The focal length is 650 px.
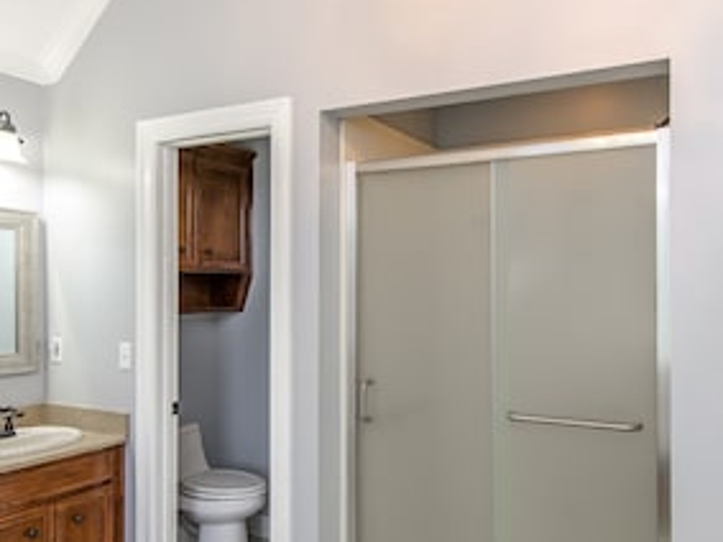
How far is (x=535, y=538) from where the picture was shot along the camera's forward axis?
2210 millimetres

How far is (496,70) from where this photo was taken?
6.80ft

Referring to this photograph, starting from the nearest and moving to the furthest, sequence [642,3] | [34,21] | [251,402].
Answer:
[642,3] → [34,21] → [251,402]

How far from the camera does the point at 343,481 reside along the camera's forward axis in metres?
2.55

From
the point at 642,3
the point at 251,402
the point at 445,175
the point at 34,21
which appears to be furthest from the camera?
the point at 251,402

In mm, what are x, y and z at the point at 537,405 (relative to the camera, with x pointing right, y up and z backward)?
(622, -468, -2209)

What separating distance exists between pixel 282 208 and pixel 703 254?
1.47m

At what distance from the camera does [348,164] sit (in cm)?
257

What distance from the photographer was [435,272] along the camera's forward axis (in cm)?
244

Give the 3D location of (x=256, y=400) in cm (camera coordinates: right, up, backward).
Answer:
(-61, -77, -393)

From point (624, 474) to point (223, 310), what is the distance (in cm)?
256

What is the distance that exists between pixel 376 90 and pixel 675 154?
1.03 metres

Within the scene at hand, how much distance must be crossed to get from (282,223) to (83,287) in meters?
1.20

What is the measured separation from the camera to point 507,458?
89.4 inches

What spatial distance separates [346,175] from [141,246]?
966mm

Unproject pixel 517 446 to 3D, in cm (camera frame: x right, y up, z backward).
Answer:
(56, -62, -225)

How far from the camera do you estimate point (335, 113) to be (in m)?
2.46

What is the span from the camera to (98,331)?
3.07m

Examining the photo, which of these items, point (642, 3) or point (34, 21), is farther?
point (34, 21)

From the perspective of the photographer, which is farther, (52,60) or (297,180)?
(52,60)

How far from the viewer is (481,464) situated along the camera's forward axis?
233 cm

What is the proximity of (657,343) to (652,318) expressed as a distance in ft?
0.27
